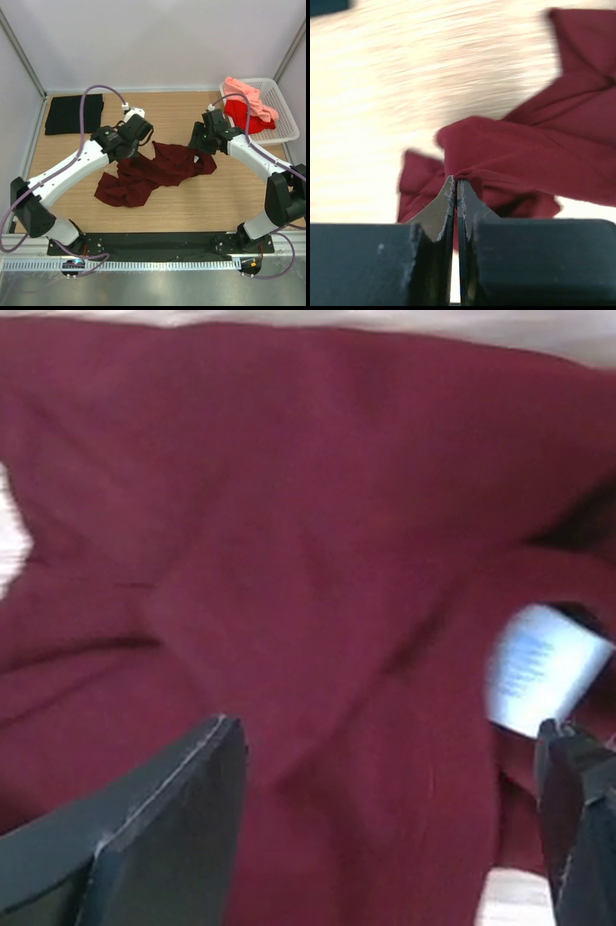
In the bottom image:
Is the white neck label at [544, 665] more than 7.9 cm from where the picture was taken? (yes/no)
Yes
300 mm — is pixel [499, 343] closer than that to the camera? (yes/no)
Yes
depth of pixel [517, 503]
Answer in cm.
About 20.1 cm
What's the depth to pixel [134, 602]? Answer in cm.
About 26.9 cm
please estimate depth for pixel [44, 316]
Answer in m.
About 0.265 m
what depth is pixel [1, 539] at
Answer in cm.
About 29.7 cm
